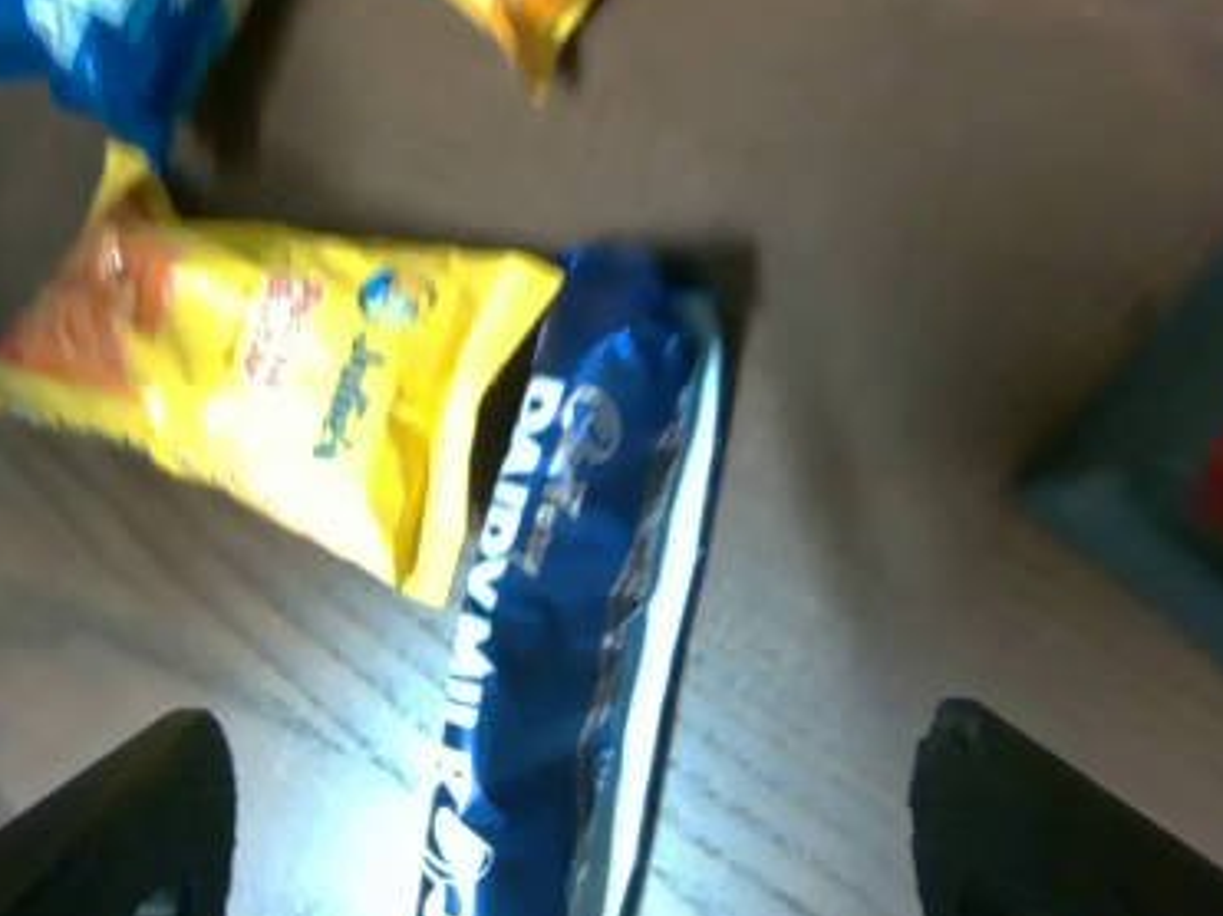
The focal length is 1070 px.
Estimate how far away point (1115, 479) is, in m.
0.179
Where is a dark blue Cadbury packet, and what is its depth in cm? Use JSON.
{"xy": [595, 528], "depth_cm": 18.5}
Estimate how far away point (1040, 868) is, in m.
0.071
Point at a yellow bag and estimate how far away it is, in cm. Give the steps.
Position in the image: (281, 354)
Opposite edges: (70, 256), (473, 427)
Size in pixels = √((473 − 70)² + (427 − 256)²) = 438 px
Physical size ≈ 8.5 cm
Depth = focal length × physical size ÷ size in pixels = 1070 × 8.5 ÷ 438 = 20.8 cm
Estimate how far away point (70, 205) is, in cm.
24.4
